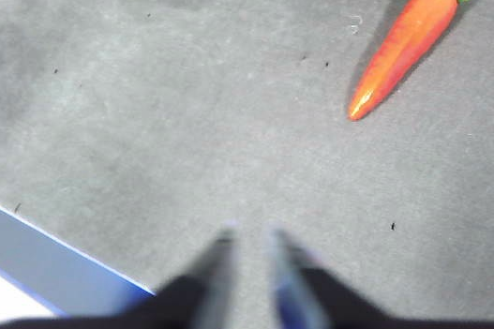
The end effector reaches the carrot located at (428, 12) with its fingertips after moving 15.1 cm to the right, 5.4 cm up and 26.9 cm forward.
